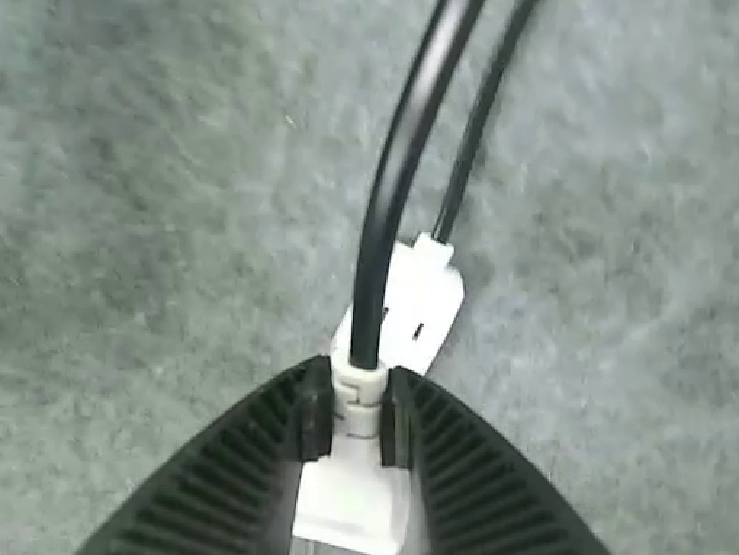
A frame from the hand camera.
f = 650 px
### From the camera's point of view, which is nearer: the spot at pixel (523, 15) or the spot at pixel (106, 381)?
The spot at pixel (523, 15).

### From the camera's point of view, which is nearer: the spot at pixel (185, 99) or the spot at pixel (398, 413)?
The spot at pixel (398, 413).

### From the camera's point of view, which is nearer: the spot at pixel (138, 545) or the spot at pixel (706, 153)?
The spot at pixel (138, 545).

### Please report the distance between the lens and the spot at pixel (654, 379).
225 millimeters.

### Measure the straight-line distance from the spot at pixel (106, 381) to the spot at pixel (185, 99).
101 millimeters.

